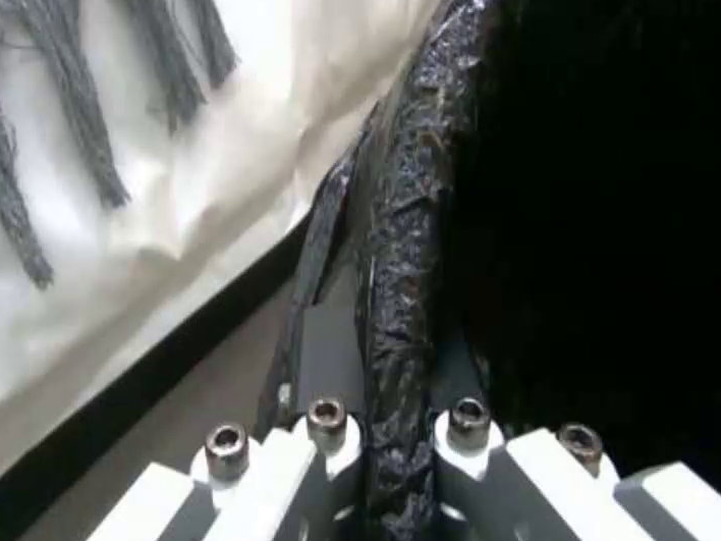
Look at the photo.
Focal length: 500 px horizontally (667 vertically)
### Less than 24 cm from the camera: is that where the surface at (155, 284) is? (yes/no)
No

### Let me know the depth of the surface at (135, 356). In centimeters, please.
33.6

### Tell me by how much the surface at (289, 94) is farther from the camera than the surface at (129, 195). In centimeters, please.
8.1

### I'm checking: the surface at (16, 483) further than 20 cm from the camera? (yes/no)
Yes

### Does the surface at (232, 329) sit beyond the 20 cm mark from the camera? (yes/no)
Yes

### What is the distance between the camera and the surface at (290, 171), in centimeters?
38.9

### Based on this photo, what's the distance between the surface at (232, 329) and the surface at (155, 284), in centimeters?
16.7

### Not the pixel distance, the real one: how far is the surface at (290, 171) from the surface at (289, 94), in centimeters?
4.5

